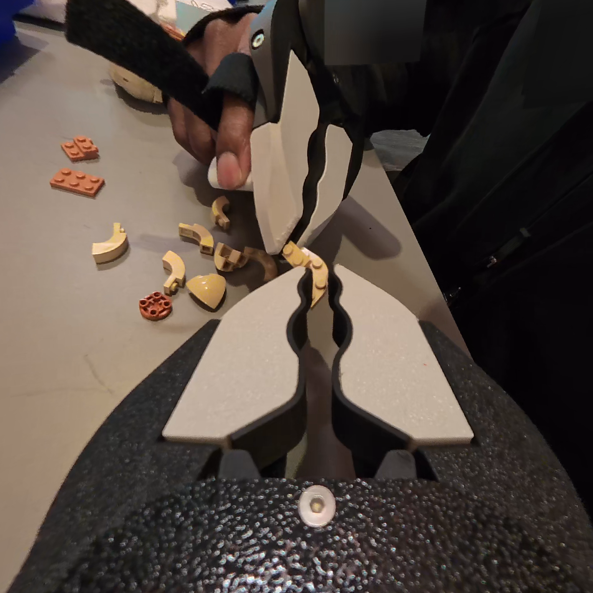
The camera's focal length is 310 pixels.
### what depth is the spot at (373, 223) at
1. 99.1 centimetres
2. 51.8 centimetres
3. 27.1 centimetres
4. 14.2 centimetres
3

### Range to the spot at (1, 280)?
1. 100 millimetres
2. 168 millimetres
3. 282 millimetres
2

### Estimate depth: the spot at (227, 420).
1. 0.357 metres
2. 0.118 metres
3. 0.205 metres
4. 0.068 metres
4

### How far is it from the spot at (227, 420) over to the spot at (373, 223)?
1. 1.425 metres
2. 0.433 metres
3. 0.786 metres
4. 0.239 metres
4

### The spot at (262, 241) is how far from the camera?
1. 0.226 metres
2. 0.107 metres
1

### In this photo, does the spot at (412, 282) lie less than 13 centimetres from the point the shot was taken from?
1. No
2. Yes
1

